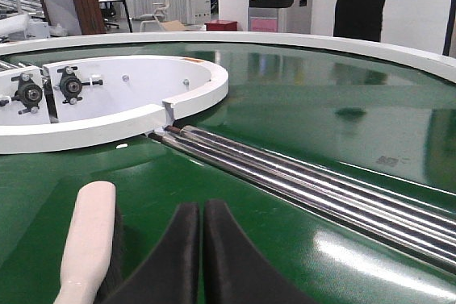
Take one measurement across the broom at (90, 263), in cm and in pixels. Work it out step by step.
Actual size ≈ 4.6 cm
Opposite edges: (62, 256), (119, 272)
Size in pixels = sqrt((119 - 62)^2 + (272 - 256)^2) = 59 px
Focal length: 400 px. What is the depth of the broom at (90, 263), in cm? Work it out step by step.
Depth = focal length * actual size / size in pixels = 400 * 4.6 / 59 = 31.2 cm
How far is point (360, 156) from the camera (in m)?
0.569
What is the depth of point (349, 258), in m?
0.369
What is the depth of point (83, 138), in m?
0.620
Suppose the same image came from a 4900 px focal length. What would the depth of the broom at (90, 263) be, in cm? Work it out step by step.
Depth = focal length * actual size / size in pixels = 4900 * 4.6 / 59 = 382.0 cm
